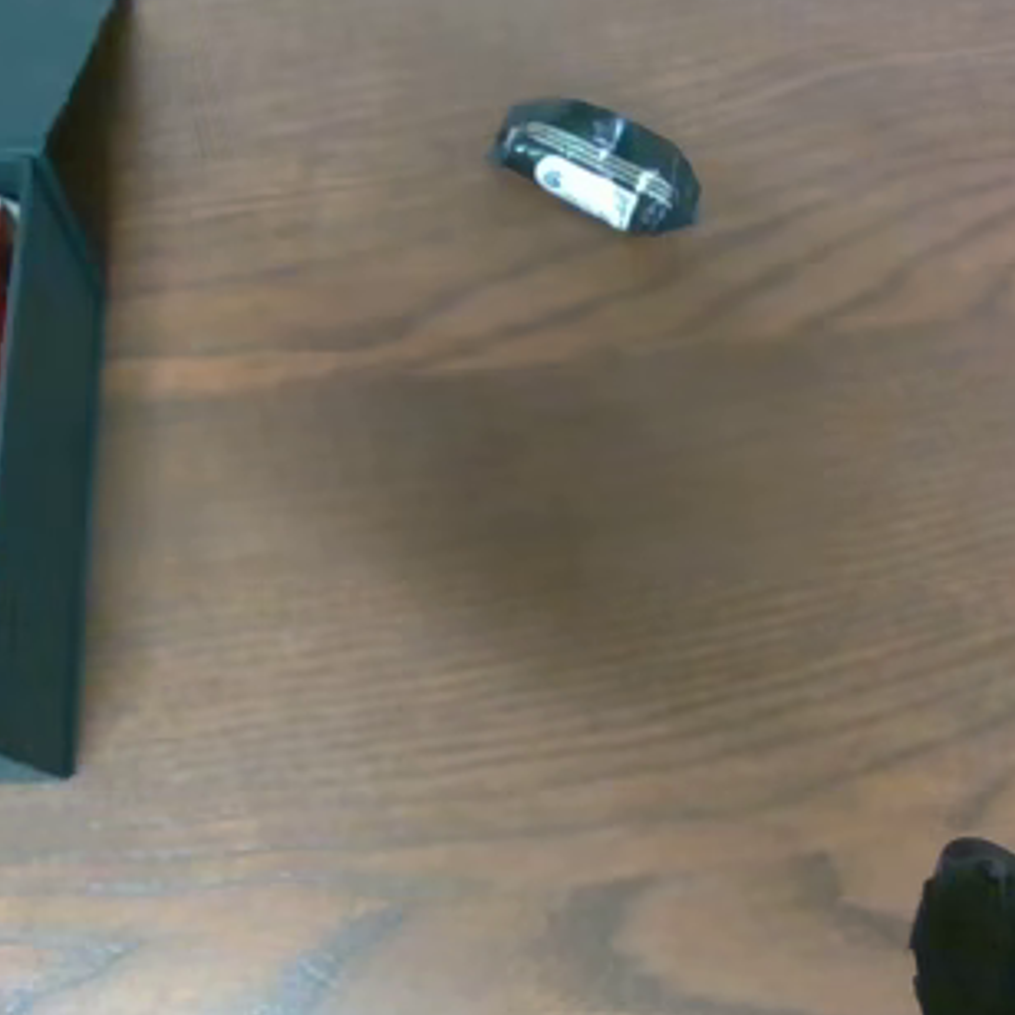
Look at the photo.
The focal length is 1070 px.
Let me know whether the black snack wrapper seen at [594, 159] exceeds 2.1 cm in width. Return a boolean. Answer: true
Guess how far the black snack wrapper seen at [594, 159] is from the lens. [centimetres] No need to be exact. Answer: around 40 cm
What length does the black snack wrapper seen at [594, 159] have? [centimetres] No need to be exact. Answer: around 8 cm
